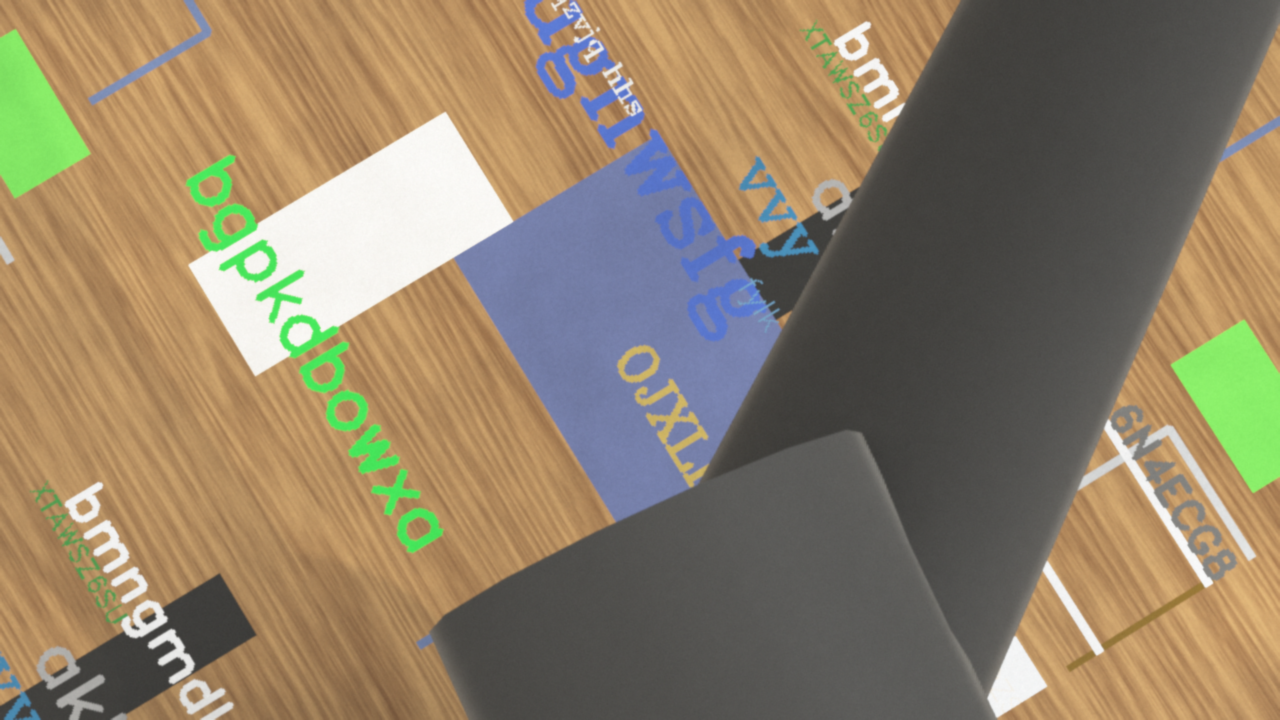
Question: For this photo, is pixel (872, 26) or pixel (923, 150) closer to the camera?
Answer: pixel (923, 150)

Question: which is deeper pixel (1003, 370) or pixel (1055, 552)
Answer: pixel (1055, 552)

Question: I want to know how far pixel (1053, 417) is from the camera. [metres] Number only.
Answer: 0.452

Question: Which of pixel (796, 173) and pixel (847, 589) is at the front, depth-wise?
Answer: pixel (847, 589)

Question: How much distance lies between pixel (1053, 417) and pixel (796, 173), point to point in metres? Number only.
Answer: 0.338

